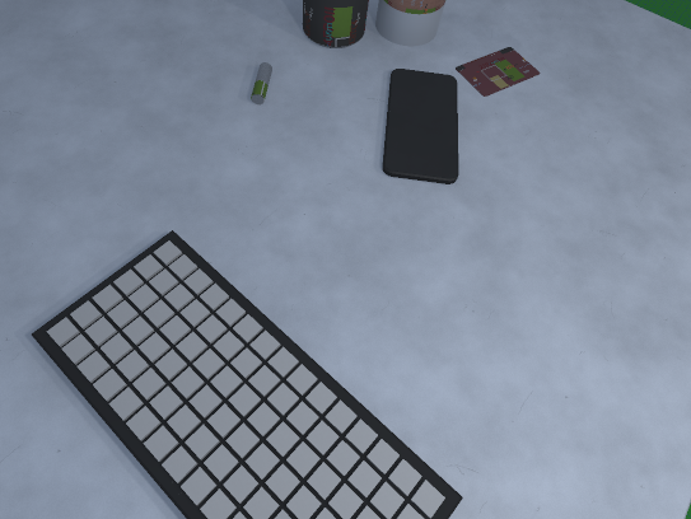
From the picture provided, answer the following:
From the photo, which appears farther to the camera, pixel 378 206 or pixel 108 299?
pixel 378 206

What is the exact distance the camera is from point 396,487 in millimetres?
317

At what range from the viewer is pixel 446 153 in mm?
479

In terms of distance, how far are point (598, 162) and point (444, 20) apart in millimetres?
259

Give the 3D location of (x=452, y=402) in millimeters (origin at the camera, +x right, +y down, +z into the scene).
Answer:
(80, 107, 363)

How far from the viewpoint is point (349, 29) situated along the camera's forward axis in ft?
1.765

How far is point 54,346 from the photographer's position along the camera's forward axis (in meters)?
0.343

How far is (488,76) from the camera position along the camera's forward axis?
554 mm

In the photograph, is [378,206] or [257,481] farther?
[378,206]

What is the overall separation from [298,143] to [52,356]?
285mm

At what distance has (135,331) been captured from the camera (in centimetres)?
35.1

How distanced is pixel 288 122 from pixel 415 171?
5.54 inches

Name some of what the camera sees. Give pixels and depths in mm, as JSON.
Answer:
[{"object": "card", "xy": [496, 71], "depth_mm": 559}, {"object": "phone", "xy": [421, 127], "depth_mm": 494}, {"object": "battery", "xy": [261, 83], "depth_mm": 499}, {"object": "keyboard", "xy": [243, 421], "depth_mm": 329}]

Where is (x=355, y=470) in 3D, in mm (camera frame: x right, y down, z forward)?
(6, 139, 318)

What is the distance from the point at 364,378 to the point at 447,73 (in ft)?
1.212

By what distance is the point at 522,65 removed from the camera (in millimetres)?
569

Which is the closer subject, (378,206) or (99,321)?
(99,321)

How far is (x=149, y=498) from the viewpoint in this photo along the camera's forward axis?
0.313 meters
